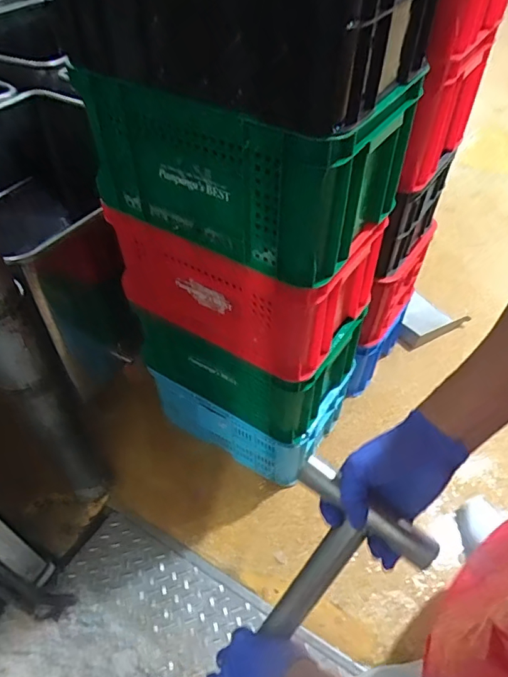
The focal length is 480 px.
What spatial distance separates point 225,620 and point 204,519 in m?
0.26

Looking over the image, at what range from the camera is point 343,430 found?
1485 mm

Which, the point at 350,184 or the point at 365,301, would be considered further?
the point at 365,301

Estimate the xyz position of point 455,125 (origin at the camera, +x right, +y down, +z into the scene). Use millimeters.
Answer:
(450, -474, 1097)

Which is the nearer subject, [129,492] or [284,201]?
[284,201]

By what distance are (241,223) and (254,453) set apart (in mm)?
721

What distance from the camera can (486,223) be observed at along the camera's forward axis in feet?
7.26

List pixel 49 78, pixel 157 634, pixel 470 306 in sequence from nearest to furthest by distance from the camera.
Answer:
pixel 157 634, pixel 49 78, pixel 470 306

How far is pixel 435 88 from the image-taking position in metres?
0.91

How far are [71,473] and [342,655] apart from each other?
851 millimetres

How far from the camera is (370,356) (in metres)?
1.44

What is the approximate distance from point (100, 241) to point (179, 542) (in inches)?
31.16

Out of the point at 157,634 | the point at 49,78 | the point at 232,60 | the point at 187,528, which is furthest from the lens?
the point at 49,78

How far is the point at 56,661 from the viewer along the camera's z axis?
1045 mm

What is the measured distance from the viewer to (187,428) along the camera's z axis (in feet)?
4.73

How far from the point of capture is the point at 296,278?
0.80 m

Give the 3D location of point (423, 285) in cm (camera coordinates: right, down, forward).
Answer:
(67.7, -21.1, 192.8)

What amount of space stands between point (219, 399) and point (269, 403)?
18.8cm

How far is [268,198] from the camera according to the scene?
75.6cm

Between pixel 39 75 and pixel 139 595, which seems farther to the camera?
pixel 39 75

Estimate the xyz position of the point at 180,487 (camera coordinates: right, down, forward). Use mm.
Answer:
(-210, 428, 1354)

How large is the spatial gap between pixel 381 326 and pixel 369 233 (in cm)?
51.4

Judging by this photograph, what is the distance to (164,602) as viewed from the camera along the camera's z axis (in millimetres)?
1154
